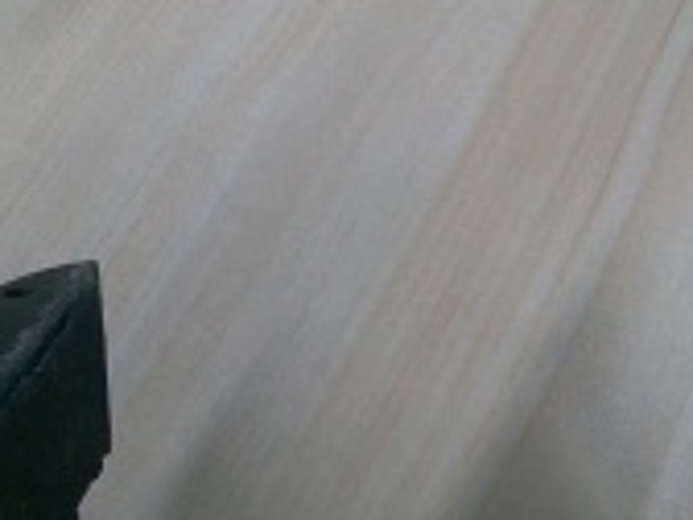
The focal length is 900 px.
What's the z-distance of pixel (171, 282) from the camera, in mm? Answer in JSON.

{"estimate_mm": 135}

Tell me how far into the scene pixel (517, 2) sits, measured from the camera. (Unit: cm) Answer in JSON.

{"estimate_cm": 15.6}

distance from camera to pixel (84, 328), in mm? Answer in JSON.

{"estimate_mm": 89}

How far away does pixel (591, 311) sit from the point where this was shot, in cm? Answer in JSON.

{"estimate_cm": 13.5}

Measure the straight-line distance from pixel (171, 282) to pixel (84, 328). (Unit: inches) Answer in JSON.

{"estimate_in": 1.8}

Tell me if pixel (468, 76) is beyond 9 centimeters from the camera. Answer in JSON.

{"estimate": true}

